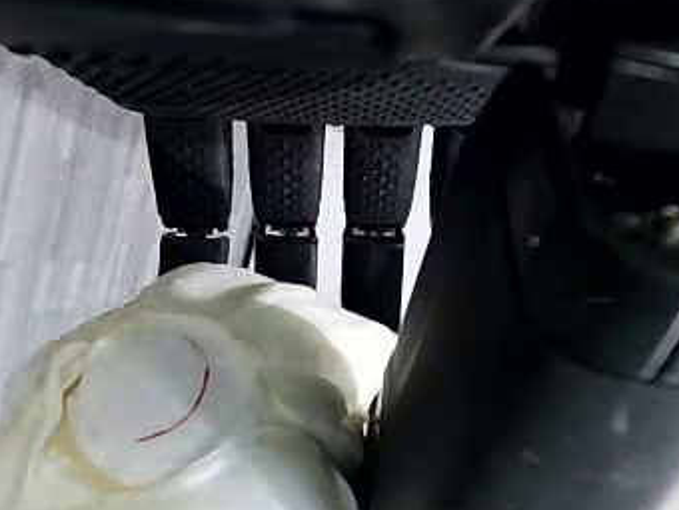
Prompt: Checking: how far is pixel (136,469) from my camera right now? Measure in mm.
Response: 80mm.

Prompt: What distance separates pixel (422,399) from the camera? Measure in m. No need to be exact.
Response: Approximately 0.07m.

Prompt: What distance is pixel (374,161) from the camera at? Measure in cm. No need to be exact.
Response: Roughly 14cm.

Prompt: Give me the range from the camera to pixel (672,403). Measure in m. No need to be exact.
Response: Roughly 0.05m.

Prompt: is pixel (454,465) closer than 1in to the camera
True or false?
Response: false

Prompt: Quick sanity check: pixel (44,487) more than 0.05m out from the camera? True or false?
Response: true

